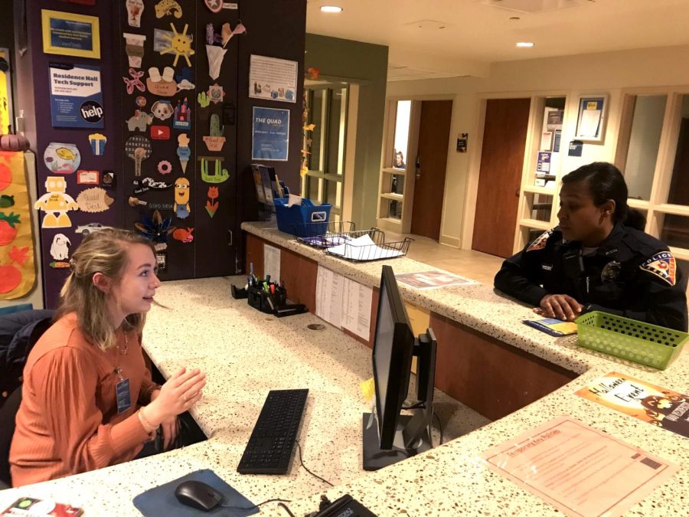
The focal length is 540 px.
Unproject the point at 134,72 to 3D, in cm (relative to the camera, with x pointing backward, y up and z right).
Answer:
(-237, 82, -93)

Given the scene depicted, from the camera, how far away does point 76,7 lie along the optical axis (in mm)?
2230

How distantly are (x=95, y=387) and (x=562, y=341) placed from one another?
1.19 metres

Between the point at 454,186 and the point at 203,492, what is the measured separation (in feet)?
22.2

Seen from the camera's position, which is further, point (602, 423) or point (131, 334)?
point (131, 334)

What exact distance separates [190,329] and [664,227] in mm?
5370

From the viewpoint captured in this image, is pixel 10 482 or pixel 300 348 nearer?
pixel 10 482

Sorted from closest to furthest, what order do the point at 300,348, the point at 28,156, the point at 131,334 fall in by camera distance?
the point at 131,334
the point at 300,348
the point at 28,156

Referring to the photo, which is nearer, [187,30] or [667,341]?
[667,341]

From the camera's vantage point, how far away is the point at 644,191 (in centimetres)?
575

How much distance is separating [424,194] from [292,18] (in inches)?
216

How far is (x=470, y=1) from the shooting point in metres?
3.79

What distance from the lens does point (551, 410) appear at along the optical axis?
1.08 m

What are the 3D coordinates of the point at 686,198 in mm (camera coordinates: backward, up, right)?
(-5434, 605, 3462)

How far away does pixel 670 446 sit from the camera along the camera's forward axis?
3.15ft

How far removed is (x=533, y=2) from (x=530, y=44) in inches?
75.1

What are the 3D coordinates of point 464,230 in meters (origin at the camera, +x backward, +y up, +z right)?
(-7.30, 0.38, 1.63)

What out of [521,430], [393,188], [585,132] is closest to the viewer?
[521,430]

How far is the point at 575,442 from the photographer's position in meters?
0.96

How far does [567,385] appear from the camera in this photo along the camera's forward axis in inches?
47.0

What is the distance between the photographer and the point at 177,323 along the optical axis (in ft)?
6.92

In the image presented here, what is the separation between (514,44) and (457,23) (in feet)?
3.80

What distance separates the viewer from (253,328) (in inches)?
82.7
